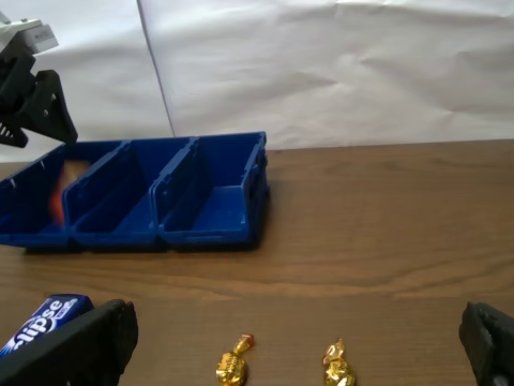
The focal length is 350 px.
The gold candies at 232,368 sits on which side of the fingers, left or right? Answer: left
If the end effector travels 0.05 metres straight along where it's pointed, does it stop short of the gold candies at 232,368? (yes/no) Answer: yes
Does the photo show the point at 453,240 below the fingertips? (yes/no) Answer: no
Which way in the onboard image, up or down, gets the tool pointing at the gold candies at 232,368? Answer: down
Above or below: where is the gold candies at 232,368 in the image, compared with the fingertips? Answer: below
